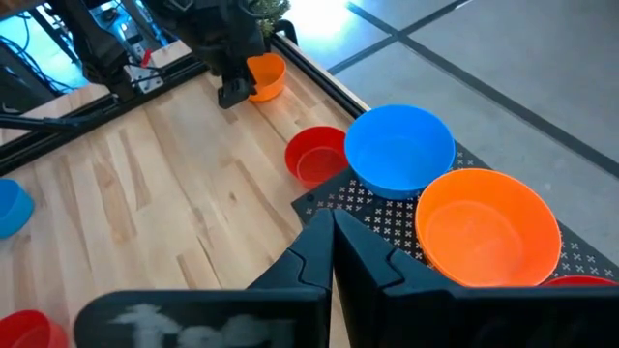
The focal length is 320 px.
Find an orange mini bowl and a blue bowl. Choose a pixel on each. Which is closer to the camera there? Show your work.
Orange mini bowl: pixel (488, 235), depth ≈ 31.5 cm
Blue bowl: pixel (15, 201), depth ≈ 57.3 cm
Comparison: 31.5 < 57.3
Closer to the camera: orange mini bowl
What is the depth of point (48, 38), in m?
2.11
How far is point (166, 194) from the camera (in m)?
0.59
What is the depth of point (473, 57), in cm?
192.6
